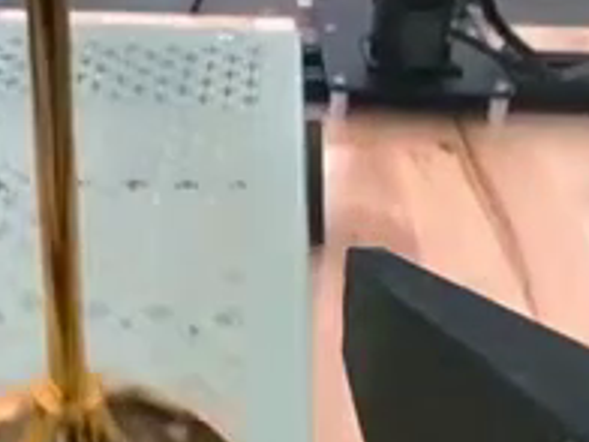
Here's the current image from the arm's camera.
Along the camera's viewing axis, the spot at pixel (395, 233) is 57.5 centimeters out.
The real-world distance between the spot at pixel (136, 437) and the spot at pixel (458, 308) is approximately 9.7 centimeters.
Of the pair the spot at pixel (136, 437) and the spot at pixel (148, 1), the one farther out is the spot at pixel (148, 1).
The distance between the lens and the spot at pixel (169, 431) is 18.4 centimeters.
